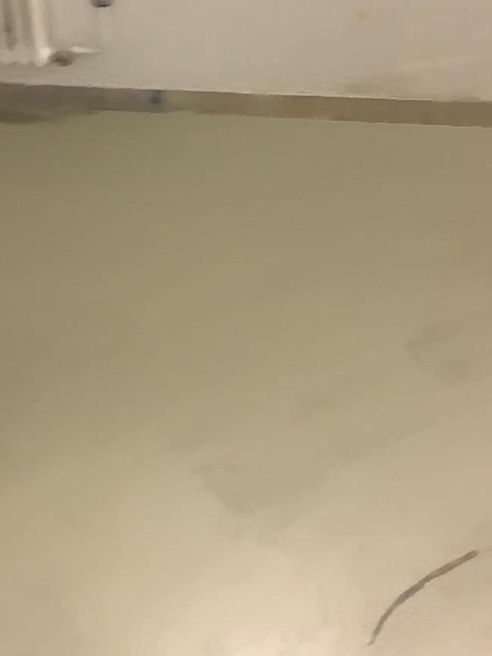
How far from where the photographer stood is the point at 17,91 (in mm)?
3182

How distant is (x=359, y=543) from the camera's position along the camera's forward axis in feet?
6.51

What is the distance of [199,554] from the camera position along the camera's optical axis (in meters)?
1.97

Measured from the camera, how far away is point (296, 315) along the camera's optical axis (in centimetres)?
248

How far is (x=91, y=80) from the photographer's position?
3134 millimetres

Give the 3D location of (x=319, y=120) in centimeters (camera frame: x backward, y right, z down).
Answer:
(-313, 19, -54)

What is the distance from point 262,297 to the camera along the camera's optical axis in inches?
99.4

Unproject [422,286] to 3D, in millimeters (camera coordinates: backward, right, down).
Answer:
(-2548, 367, -89)

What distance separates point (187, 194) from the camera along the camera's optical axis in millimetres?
2845

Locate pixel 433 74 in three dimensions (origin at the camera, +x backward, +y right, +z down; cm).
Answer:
(-303, 47, -64)

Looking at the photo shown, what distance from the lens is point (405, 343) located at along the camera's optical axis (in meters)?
2.40

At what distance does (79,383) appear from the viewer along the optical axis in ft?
7.58
